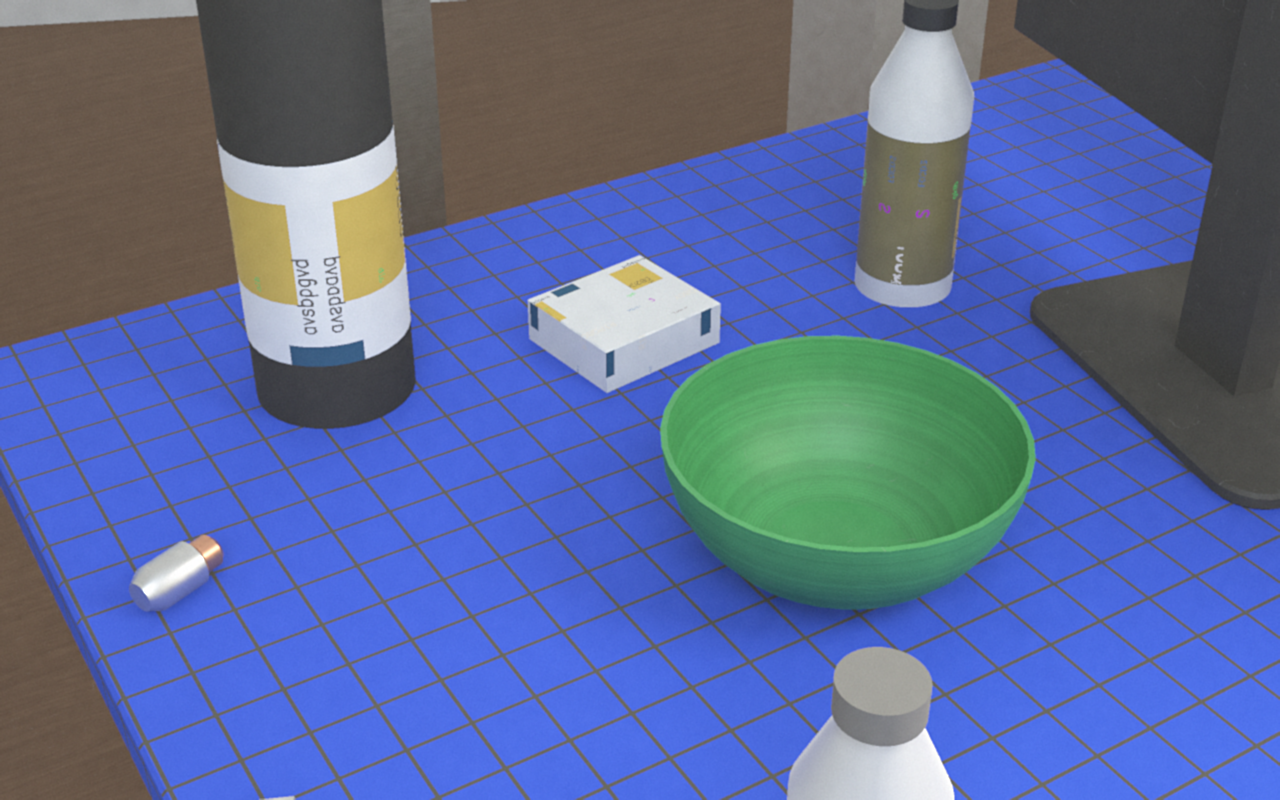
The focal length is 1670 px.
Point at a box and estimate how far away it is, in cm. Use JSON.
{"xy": [623, 322], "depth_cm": 93.6}
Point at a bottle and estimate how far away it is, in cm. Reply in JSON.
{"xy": [915, 162], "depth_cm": 95.0}
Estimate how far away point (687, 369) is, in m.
0.947
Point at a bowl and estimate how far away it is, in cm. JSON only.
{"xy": [845, 467], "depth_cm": 85.0}
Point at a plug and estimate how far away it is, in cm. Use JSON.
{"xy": [175, 573], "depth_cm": 76.9}
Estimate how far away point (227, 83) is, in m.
0.797
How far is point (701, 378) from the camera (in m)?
0.817
